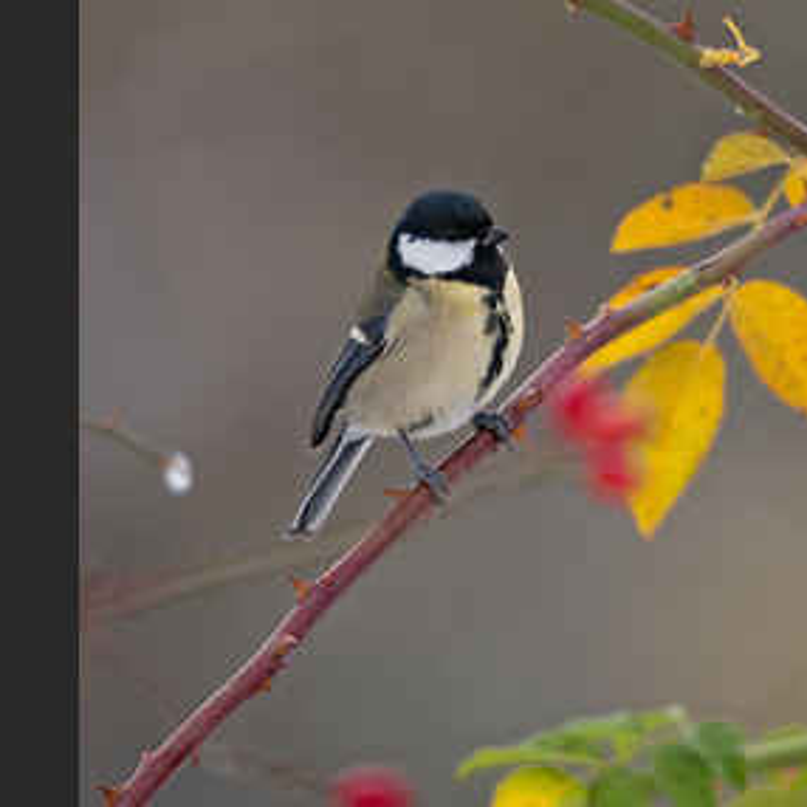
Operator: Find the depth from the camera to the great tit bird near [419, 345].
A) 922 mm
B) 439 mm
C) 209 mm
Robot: A
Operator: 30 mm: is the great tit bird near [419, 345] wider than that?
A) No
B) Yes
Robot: B
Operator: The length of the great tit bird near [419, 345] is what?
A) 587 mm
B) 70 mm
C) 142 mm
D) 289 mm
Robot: C
